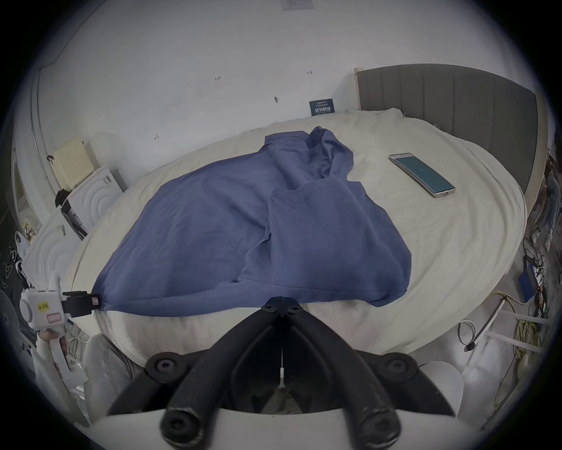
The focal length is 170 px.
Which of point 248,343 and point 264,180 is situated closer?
point 248,343

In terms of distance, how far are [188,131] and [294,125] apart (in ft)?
2.711

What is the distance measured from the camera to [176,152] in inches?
42.75

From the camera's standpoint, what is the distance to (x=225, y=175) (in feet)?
1.348

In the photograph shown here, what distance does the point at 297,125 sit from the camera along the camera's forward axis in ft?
2.444

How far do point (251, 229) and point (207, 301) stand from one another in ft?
0.402

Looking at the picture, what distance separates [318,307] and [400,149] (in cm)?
43.2

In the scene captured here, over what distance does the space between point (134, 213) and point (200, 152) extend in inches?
23.70

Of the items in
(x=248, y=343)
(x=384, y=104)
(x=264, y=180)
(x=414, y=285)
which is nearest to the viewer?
(x=248, y=343)

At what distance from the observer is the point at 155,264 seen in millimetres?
244

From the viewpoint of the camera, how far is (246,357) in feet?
0.175

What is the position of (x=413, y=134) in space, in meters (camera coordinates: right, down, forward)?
(0.436, -0.298, 0.376)

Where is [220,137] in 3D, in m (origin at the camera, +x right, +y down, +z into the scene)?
(-0.444, -0.647, 1.066)

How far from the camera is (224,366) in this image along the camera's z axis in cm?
4.3

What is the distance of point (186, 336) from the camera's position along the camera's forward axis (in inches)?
5.86

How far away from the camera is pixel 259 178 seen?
34.9cm

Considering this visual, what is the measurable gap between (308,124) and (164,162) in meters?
1.194

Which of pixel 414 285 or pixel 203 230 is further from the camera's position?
pixel 203 230

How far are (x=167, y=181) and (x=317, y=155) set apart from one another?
0.614m

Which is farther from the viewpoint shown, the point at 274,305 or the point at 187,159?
the point at 187,159

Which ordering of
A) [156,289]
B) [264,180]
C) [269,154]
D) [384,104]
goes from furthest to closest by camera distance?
[384,104] > [269,154] > [264,180] > [156,289]

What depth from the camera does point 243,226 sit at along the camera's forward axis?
26.2 cm

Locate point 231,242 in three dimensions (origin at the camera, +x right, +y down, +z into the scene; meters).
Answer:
(-0.076, 0.026, 0.245)
